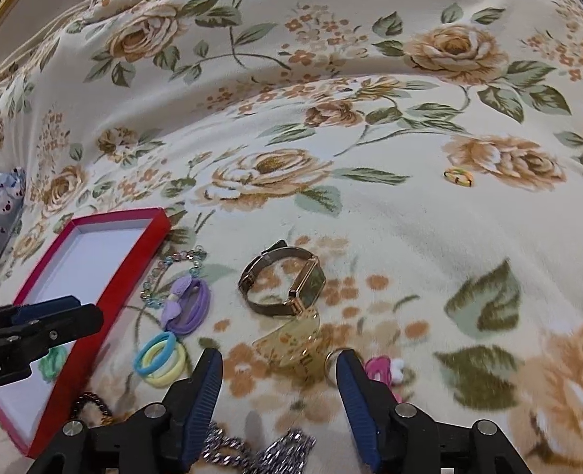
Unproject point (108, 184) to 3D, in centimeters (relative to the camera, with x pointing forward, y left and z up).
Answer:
(48.0, 35.0, 11.4)

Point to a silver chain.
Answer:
[271,471]

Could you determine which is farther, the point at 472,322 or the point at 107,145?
the point at 107,145

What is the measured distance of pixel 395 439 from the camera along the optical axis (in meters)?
0.063

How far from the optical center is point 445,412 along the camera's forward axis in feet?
0.364

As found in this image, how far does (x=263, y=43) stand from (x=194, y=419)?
0.543 metres

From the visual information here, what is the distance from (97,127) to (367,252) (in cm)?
60.7

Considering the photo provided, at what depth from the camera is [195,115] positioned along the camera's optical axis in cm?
50.2

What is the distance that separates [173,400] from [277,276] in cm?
14.1

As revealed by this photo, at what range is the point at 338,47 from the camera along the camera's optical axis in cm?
42.1

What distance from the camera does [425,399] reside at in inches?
4.74

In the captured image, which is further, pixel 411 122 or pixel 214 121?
pixel 214 121

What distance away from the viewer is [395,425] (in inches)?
2.63

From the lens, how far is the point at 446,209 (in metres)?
0.214

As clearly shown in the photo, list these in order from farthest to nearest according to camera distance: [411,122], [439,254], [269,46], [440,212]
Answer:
[269,46] > [411,122] > [440,212] > [439,254]

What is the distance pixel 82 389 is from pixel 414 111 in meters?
0.496

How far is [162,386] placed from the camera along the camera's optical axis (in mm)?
163

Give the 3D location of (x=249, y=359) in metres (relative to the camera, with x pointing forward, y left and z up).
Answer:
(0.169, 0.026, -0.076)
